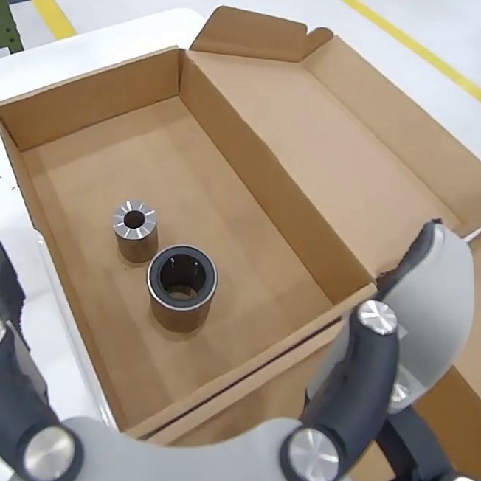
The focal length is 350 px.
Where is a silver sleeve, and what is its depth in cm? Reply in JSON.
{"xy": [133, 232], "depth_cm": 29.0}
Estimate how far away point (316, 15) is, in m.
1.608
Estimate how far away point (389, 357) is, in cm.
7.6
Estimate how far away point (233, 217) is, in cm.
35.8
